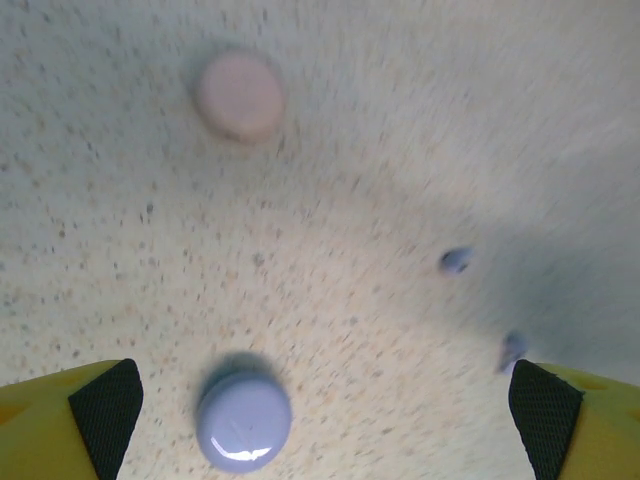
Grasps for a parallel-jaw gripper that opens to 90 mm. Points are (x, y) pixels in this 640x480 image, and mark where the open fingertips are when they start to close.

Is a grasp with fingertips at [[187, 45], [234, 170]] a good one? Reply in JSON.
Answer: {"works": false, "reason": "slips"}

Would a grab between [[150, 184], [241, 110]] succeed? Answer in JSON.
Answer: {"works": false, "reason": "finger_hits_object"}

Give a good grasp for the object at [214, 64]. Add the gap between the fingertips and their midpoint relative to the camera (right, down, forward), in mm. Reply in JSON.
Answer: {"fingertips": [[183, 67], [290, 135]], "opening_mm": 70, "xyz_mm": [-46, -79, 225]}

